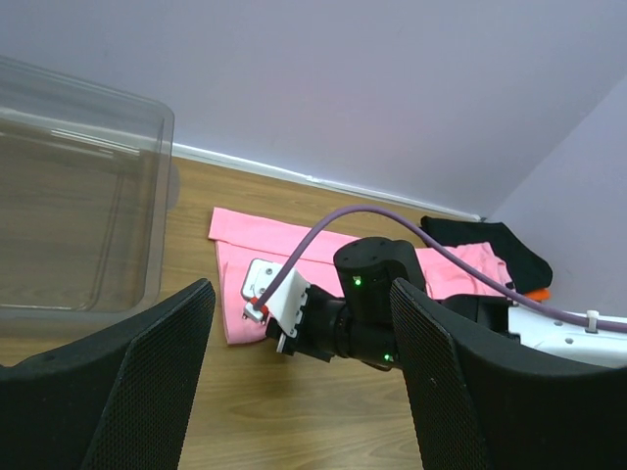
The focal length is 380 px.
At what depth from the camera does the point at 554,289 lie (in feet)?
2.911

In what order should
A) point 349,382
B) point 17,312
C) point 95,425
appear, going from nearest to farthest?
point 95,425 → point 17,312 → point 349,382

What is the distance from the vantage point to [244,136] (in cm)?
74.8

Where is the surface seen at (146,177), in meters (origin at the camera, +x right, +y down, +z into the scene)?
(-0.276, -0.102, 0.620)

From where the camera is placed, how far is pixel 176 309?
0.112 m

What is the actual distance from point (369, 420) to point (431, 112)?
2.000 feet

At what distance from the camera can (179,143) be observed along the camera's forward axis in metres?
0.729

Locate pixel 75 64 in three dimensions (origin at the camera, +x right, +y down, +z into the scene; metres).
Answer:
(-0.376, -0.276, 0.592)

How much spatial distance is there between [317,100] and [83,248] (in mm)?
472

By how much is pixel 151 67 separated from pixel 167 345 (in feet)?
2.107

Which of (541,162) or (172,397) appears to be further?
(541,162)

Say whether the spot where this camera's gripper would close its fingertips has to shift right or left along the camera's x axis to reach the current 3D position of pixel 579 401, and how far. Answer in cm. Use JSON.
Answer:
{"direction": "right", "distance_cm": 3.9}

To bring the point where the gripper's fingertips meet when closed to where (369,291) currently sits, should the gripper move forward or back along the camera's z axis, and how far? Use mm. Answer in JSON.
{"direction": "forward", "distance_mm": 185}

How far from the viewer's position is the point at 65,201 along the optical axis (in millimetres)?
521

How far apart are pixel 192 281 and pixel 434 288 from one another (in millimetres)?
440

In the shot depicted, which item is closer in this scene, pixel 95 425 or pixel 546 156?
pixel 95 425

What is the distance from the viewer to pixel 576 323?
0.313 meters

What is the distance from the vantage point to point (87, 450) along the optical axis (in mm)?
71

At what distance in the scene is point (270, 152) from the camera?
0.788 metres

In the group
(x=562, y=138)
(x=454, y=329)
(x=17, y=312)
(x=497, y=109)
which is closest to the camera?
(x=454, y=329)

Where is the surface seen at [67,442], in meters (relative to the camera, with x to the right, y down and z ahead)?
(-0.043, 0.035, 0.065)

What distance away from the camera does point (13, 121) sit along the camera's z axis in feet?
1.901

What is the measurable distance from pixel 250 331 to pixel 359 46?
512 mm

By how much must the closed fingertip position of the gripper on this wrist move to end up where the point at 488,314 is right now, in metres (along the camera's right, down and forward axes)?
(0.160, 0.051, 0.193)

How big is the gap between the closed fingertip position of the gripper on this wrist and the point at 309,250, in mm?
514

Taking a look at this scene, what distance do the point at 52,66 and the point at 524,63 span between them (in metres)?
0.845

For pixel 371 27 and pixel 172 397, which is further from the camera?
pixel 371 27
